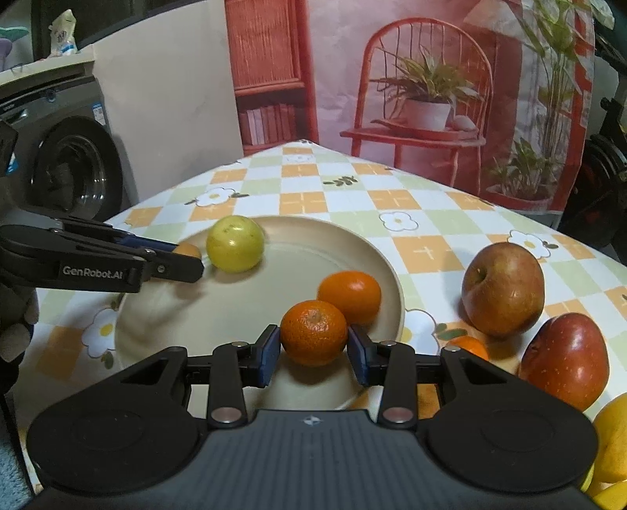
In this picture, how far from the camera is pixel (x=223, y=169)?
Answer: 45.9 cm.
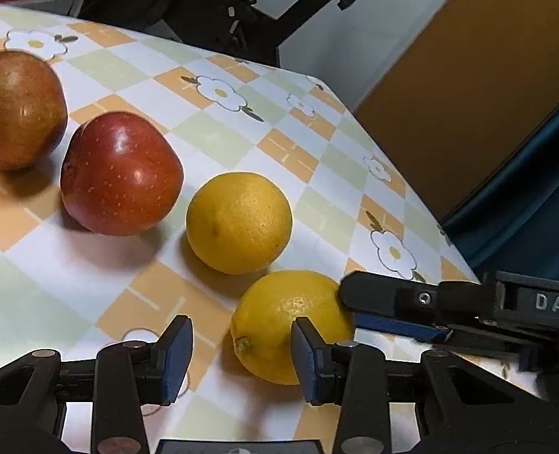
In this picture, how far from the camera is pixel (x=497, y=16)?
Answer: 65.3 cm.
